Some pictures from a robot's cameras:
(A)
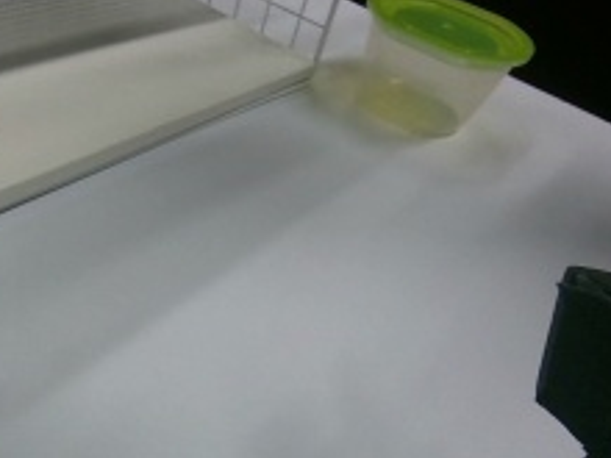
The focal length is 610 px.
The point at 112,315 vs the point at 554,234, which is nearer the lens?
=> point at 112,315
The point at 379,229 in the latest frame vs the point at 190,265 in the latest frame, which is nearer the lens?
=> point at 190,265 in the latest frame
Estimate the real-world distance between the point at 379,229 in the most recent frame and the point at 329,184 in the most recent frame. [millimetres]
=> 38
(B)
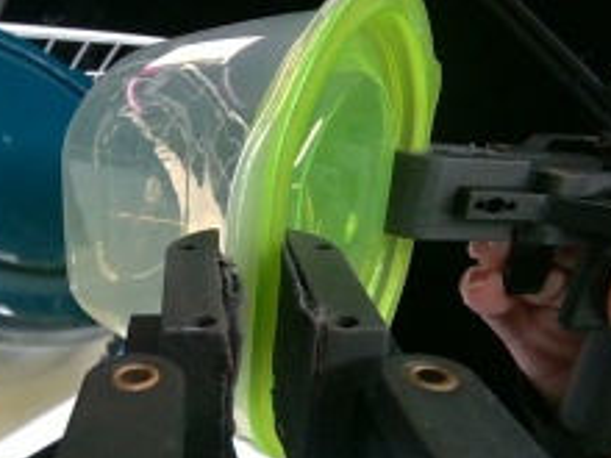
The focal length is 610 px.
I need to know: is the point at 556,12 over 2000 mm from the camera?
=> No
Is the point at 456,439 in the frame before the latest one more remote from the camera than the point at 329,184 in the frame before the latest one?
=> No
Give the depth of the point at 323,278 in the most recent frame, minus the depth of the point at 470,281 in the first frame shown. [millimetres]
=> -214
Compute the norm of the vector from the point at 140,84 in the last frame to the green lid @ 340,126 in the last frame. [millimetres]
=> 55
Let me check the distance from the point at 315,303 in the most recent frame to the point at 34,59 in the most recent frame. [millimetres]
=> 222
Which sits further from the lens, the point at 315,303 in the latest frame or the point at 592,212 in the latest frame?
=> point at 592,212 in the latest frame
